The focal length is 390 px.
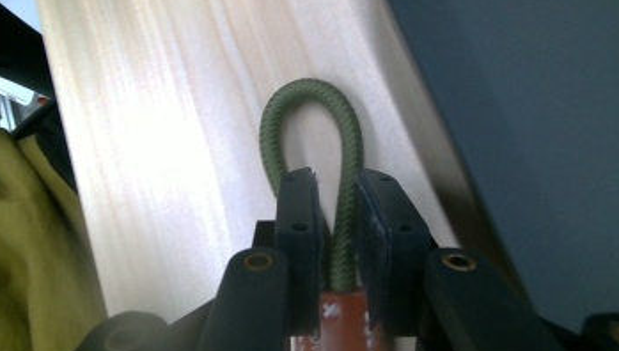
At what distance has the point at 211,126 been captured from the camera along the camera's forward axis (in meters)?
0.138

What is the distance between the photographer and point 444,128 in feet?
0.380

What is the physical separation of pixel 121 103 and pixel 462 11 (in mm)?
127

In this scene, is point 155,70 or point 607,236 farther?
point 155,70

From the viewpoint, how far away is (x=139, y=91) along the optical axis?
149 mm

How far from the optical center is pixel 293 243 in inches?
2.95

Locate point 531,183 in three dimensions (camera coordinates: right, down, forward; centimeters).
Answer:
(6.0, 0.2, 10.6)

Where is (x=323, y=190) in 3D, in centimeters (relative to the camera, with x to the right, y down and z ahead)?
(0.4, 0.5, 12.3)

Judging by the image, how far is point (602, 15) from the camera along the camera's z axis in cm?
10.3

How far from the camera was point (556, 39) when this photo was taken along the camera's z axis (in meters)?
0.106

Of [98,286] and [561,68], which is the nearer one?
[561,68]

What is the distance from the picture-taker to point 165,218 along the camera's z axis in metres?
0.142

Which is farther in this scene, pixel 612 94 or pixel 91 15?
pixel 91 15

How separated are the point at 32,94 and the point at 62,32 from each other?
862 millimetres

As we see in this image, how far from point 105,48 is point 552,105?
162 millimetres

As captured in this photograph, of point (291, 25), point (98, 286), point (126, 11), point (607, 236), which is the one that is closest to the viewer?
point (607, 236)

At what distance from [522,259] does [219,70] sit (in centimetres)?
11.4

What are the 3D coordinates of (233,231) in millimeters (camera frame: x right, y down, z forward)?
(-27, 19, 133)

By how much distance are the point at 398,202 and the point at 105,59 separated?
137mm

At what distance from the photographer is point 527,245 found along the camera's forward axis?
0.345 feet

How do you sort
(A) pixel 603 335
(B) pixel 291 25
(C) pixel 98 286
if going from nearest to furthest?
(A) pixel 603 335 < (B) pixel 291 25 < (C) pixel 98 286

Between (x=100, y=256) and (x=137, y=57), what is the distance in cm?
8.0

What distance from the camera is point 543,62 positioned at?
0.107m
